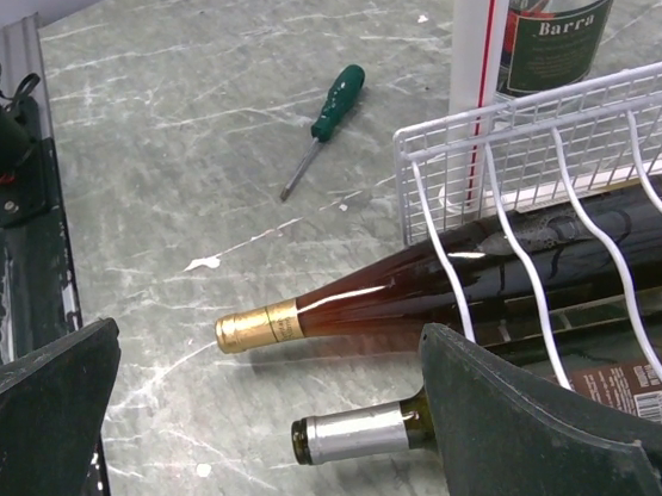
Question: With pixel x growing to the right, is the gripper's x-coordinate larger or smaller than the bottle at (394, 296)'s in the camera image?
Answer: Smaller

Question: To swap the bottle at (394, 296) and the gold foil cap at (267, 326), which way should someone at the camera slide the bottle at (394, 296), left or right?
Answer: Left

